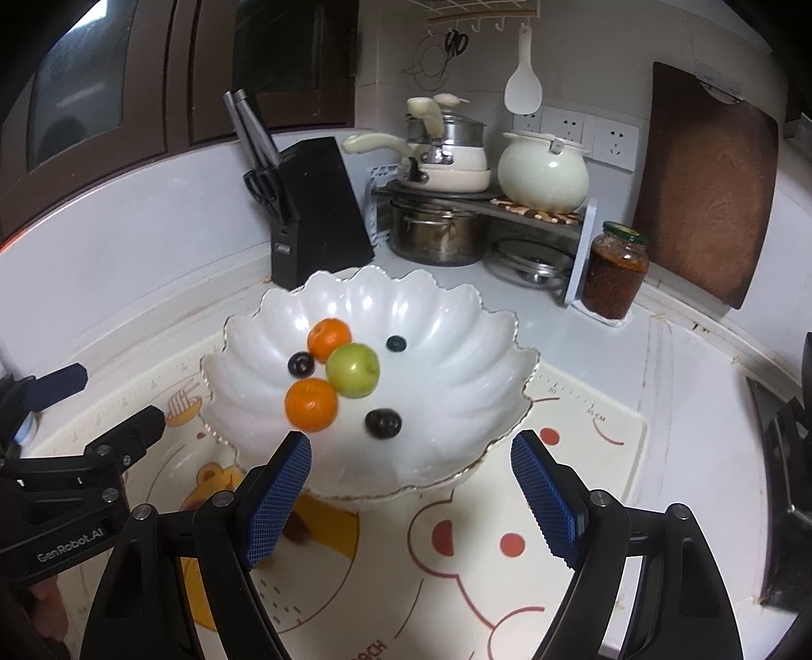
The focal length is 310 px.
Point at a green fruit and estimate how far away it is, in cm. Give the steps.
Pixel: (353, 367)
Edge pixels: (352, 343), (352, 398)
Size in the image = 398 - 343 = 55 px
Real size ≈ 4.8 cm
Distance = focal length * real size / size in the image = 310 * 4.8 / 55 = 27.1 cm
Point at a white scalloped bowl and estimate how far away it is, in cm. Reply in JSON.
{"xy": [461, 376], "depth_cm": 30.7}
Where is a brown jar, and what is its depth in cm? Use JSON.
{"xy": [618, 260], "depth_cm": 37.6}
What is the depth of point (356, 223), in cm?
47.7
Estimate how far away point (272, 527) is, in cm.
7.5
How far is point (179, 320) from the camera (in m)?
0.40
